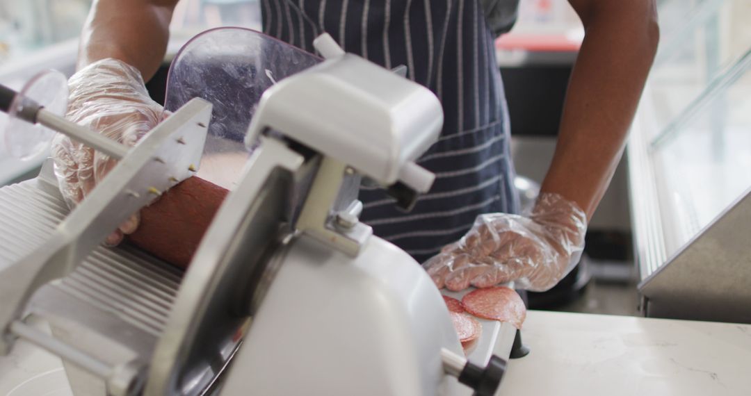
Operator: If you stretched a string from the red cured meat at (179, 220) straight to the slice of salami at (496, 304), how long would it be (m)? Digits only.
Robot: 0.376
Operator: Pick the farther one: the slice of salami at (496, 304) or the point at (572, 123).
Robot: point at (572, 123)
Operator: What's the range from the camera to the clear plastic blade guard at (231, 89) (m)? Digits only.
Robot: 1.030
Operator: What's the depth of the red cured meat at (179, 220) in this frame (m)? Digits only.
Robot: 0.932
